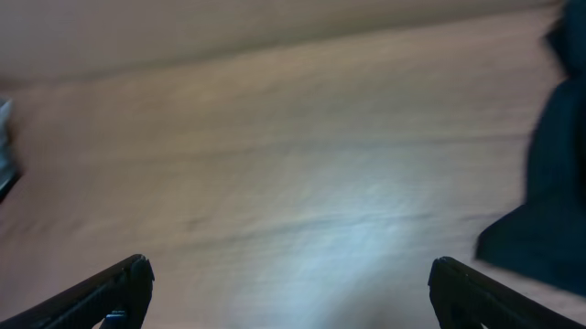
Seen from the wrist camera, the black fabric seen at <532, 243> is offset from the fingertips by 22.6 cm to the right.
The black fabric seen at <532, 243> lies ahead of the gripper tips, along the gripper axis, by 14.9 cm.
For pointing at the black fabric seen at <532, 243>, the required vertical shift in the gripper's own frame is down.
